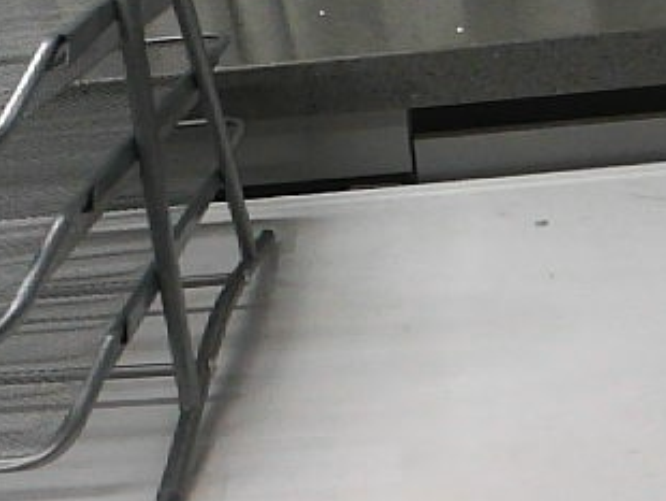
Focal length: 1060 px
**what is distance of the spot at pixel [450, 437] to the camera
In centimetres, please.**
Around 46.4 centimetres

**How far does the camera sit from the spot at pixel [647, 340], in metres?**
Around 0.517 metres

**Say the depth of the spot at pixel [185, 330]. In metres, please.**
Around 0.479 metres

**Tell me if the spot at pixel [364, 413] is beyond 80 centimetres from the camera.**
Nope

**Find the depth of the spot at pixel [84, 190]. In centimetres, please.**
Around 41.8 centimetres

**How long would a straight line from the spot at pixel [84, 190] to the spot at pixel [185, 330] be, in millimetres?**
Around 89 millimetres

